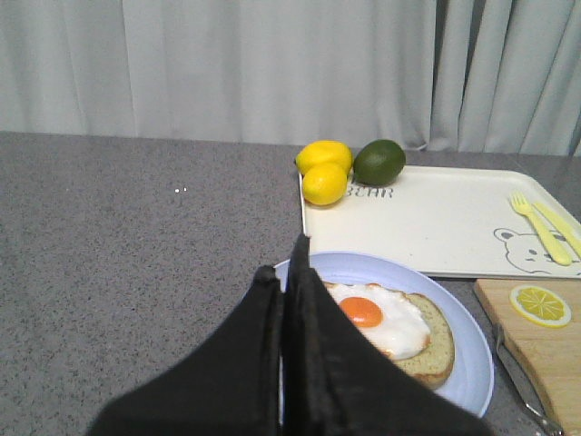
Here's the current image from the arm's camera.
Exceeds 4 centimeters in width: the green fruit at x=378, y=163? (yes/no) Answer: Yes
